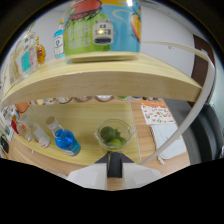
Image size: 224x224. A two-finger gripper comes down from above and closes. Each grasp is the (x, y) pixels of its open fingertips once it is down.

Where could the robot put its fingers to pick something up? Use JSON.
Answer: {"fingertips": [[56, 146], [67, 121]]}

